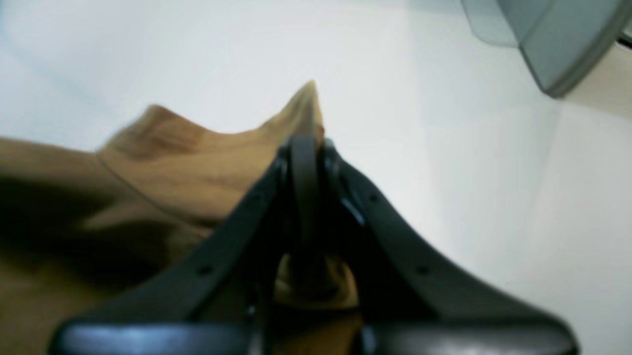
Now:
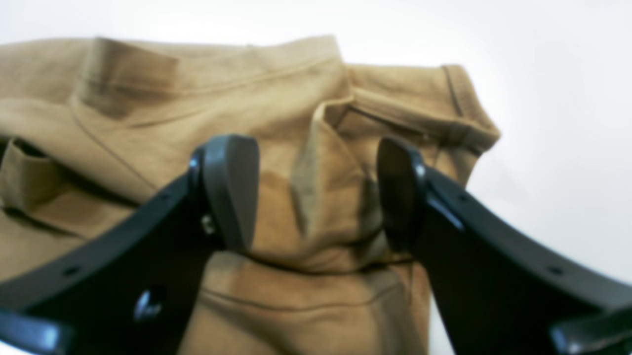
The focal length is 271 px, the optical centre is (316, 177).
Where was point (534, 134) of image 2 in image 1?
out of view
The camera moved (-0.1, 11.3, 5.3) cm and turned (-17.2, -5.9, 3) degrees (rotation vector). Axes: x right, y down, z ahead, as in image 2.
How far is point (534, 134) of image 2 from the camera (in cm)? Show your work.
Same point in image 1: out of view, so can't triangulate
Estimated depth ≈ 13.7 cm
